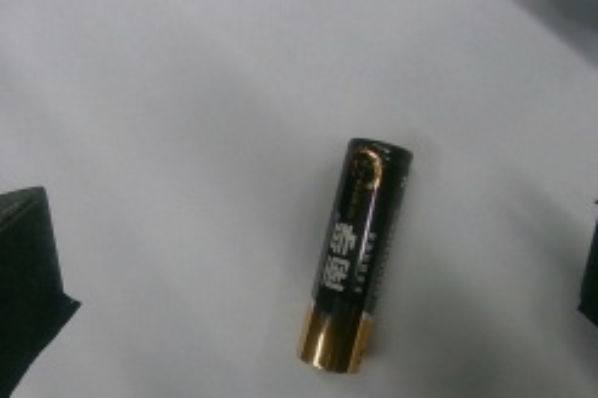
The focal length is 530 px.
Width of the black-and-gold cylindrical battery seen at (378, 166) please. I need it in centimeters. ~1.3cm
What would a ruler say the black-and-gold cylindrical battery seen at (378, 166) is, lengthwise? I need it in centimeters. ~4.9cm
